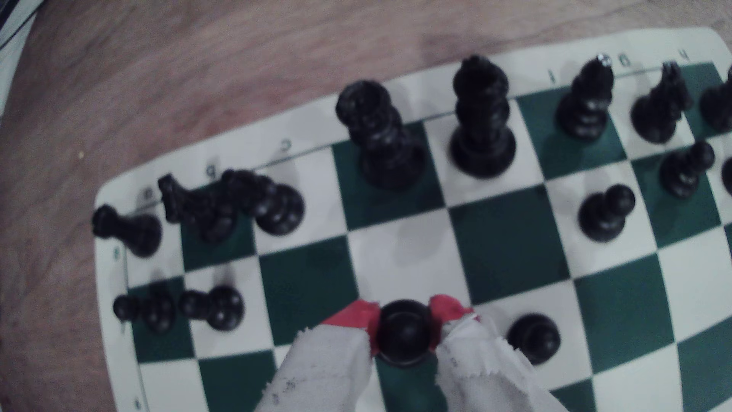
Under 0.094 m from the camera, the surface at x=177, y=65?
no

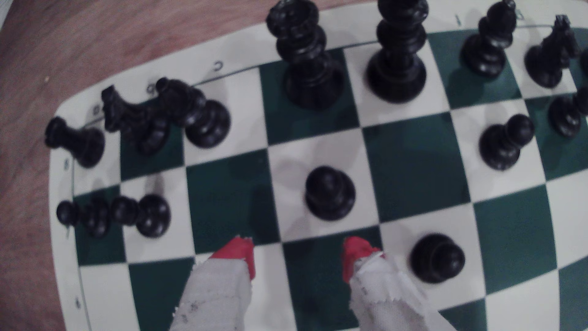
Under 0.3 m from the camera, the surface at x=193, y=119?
yes

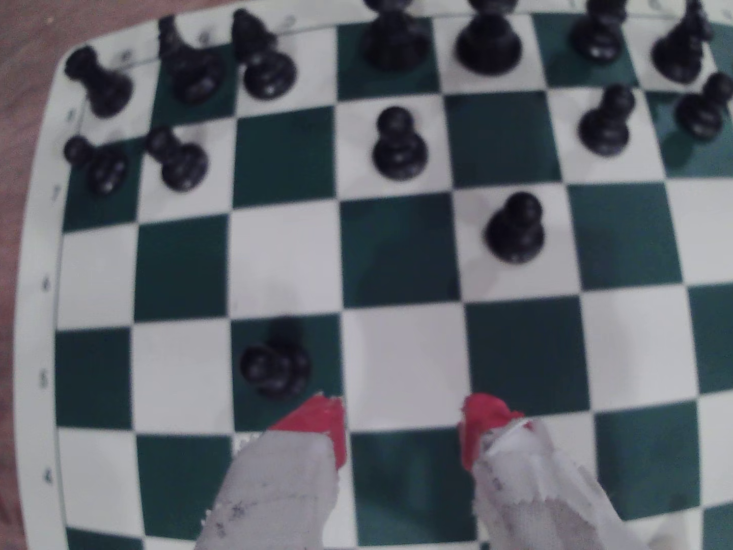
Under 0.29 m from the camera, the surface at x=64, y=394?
yes

